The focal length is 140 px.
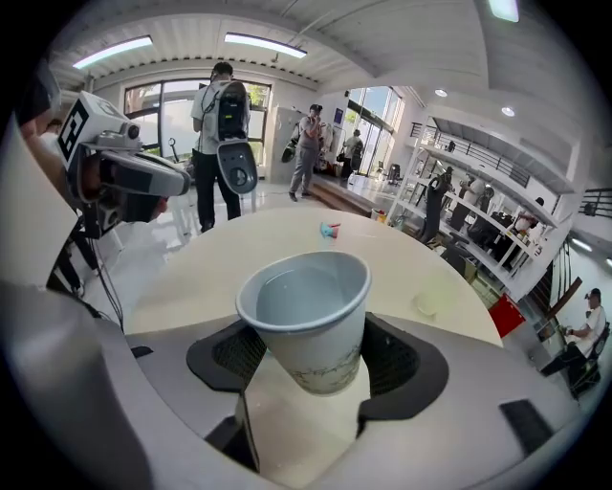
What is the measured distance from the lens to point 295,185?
2.692 metres

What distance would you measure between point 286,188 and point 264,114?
2117 mm

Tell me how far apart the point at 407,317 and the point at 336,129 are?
204.68 inches

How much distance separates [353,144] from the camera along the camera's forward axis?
3.561 meters

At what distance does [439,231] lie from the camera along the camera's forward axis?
139.1 centimetres

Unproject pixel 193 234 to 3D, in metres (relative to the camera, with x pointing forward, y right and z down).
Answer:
(1.558, -1.539, -0.117)

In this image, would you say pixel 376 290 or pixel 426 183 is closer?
pixel 376 290

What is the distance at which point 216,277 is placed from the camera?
0.265 metres

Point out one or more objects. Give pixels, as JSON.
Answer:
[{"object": "cup", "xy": [308, 307]}]

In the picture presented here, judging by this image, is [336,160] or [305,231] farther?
[336,160]

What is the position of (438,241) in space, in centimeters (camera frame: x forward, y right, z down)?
(130.2, 139.9, -2.6)

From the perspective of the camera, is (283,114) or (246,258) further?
(283,114)

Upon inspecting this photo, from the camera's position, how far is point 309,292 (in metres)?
0.096

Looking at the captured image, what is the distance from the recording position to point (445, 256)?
949mm

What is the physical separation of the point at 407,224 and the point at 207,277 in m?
2.490

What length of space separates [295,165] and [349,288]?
407.5 centimetres

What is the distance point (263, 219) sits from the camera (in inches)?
19.18

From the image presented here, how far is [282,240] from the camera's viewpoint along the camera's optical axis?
1.343 ft
